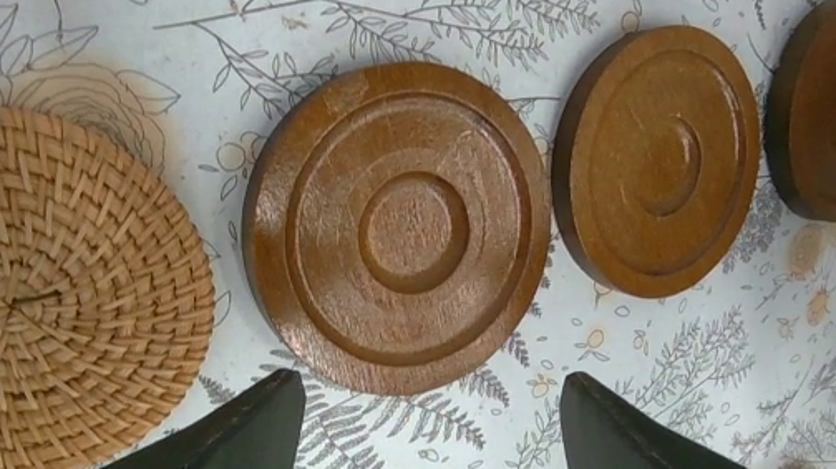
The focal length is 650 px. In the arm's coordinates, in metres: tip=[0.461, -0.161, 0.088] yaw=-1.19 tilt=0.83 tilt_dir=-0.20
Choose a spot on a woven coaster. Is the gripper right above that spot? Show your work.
Woven coaster: pixel (63, 282)
Spot straight below the gripper: (328, 323)
Error right in the picture ≈ -0.070 m
Error up in the picture ≈ 0.019 m
Picture right, in the arm's axes = (cos(yaw), sin(yaw)) = (cos(-1.19), sin(-1.19)) = (0.372, -0.928)
Picture up, in the arm's axes = (-sin(yaw), cos(yaw)) = (0.928, 0.372)
Move = error right * picture right + error up * picture up = -0.070 * (0.372, -0.928) + 0.019 * (0.928, 0.372) = (-0.008, 0.072) m
New position = tip + move = (0.461, -0.161) + (-0.008, 0.072) = (0.453, -0.089) m
Distance to move = sqrt((-0.008)^2 + 0.072^2) = 0.072 m
Lined up (within 0.02 m)? 0.072 >= 0.02, so no
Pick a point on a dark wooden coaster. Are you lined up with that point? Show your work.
Dark wooden coaster: pixel (395, 216)
Spot straight below the gripper: (328, 323)
Error right in the picture ≈ 0.026 m
Error up in the picture ≈ 0.032 m
Picture right, in the arm's axes = (cos(yaw), sin(yaw)) = (cos(-1.19), sin(-1.19)) = (0.372, -0.928)
Picture up, in the arm's axes = (-sin(yaw), cos(yaw)) = (0.928, 0.372)
Move = error right * picture right + error up * picture up = 0.026 * (0.372, -0.928) + 0.032 * (0.928, 0.372) = (0.039, -0.012) m
New position = tip + move = (0.461, -0.161) + (0.039, -0.012) = (0.500, -0.173) m
Distance to move = sqrt(0.039^2 + (-0.012)^2) = 0.041 m
Lined up (within 0.02 m)? 0.041 >= 0.02, so no
